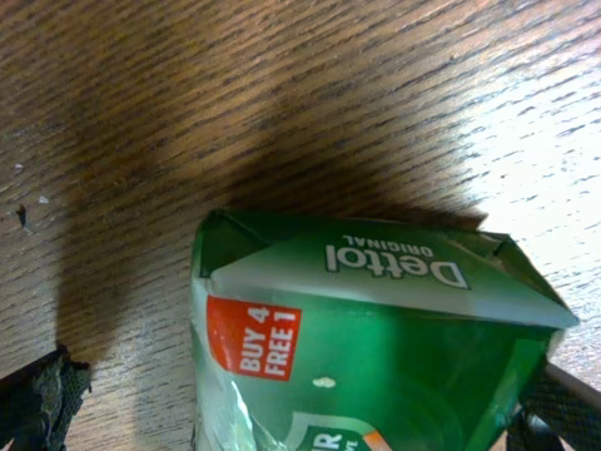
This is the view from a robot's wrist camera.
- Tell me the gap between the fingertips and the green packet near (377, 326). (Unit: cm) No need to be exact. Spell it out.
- Five centimetres.
